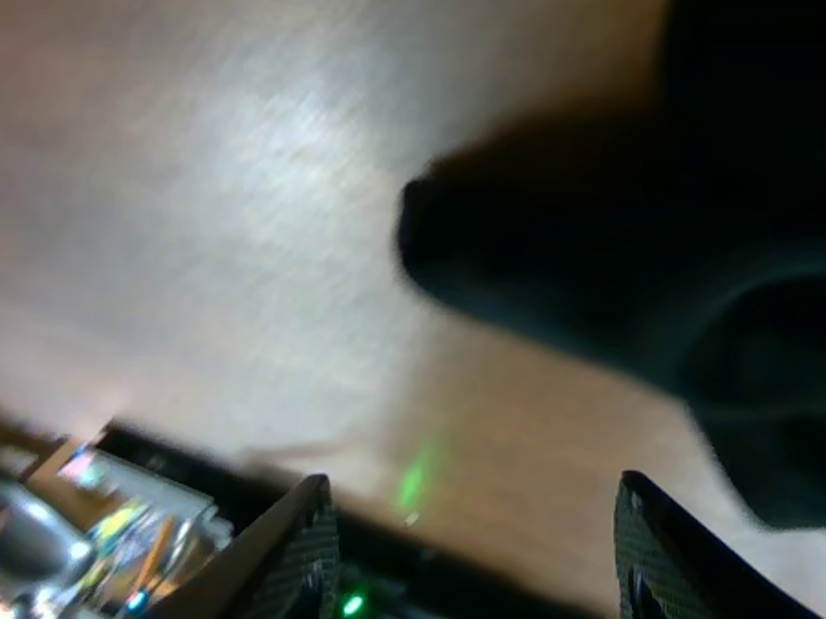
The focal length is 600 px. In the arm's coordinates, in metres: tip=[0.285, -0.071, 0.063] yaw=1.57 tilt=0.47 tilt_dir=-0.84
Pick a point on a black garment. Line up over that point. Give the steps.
Black garment: at (814, 282)
Spot straight below the gripper: (583, 241)
Offset right in the picture ≈ 0.043 m
Offset up in the picture ≈ 0.022 m (measured parallel to the ground, though from here the point appears below the landing spot)
Picture right, in the arm's axes = (cos(yaw), sin(yaw)) = (cos(1.57), sin(1.57)) = (0.001, 1.000)
Picture up, in the arm's axes = (-sin(yaw), cos(yaw)) = (-1.000, 0.001)
Move = offset right × picture right + offset up × picture up = 0.043 × (0.001, 1.000) + 0.022 × (-1.000, 0.001) = (-0.022, 0.043) m
Goal = tip + move = (0.285, -0.071) + (-0.022, 0.043) = (0.263, -0.028) m
Distance to move = √((-0.022)² + 0.043²) = 0.048 m
Lined up before moving (within 0.02 m)? 0.048 ≥ 0.02, so no
